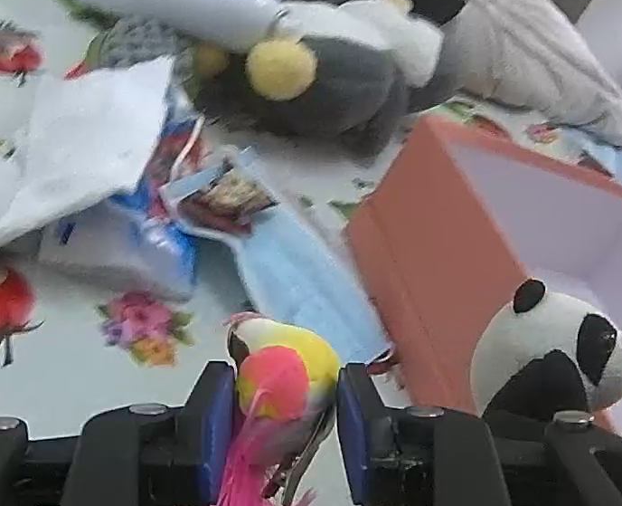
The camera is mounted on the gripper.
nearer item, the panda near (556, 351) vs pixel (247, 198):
panda near (556, 351)
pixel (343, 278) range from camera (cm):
47.8
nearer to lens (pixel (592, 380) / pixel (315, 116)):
pixel (592, 380)
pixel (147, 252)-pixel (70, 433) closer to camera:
pixel (70, 433)
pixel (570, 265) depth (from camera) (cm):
67.0
